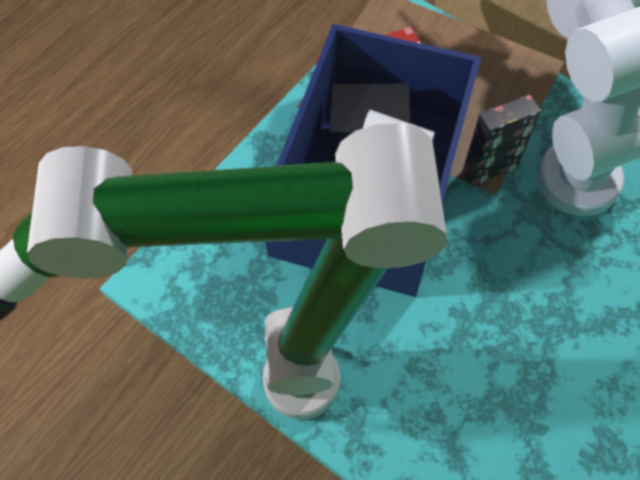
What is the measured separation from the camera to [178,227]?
67.4 cm

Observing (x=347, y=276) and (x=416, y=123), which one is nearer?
(x=347, y=276)

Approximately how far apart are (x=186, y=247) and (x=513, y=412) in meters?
0.599

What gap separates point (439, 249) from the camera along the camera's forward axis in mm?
653

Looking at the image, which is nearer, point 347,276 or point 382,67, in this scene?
point 347,276

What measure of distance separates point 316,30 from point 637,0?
4.808 feet

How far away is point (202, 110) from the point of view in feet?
7.810

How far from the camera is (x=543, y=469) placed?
1103 mm

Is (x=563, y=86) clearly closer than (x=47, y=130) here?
Yes

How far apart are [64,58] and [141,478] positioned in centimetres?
141.5

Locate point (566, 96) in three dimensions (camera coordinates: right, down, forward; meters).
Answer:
(0.470, -0.273, 1.414)

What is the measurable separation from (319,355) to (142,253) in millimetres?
460

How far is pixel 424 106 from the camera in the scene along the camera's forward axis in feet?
4.530

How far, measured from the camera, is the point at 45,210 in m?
0.682

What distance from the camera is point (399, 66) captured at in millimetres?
1306

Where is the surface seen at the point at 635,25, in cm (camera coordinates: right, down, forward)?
(43.9, -29.9, 103.3)

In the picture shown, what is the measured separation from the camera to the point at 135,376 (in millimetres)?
1984
